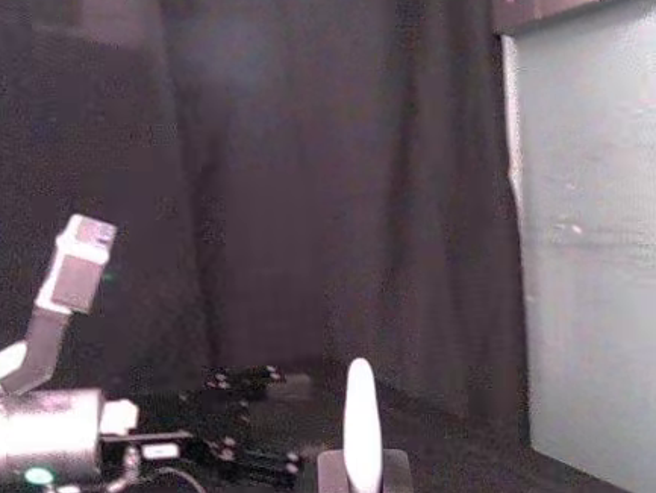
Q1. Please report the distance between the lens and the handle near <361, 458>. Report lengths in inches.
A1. 6.5 inches

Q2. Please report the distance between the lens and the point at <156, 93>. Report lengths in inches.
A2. 31.2 inches

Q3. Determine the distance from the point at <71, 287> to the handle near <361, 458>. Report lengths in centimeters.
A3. 22.6 centimeters

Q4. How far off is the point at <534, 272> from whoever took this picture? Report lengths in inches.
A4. 36.1 inches

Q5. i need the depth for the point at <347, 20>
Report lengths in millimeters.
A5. 857 millimeters

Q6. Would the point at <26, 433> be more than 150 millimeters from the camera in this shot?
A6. Yes

